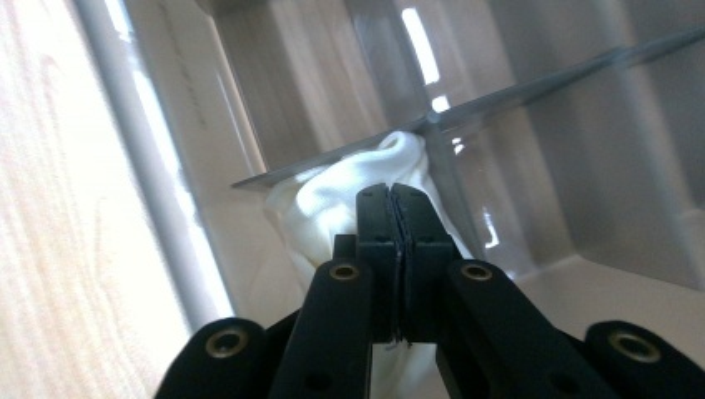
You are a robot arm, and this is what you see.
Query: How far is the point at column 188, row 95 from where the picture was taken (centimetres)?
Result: About 14.3 centimetres
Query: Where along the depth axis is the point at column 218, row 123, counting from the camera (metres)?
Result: About 0.144 metres
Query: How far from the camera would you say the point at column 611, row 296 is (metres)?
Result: About 0.156 metres
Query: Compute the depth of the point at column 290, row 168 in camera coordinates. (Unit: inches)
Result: About 4.9 inches
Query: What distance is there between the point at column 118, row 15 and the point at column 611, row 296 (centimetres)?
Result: About 23.6 centimetres
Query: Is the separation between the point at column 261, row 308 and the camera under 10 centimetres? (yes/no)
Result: No
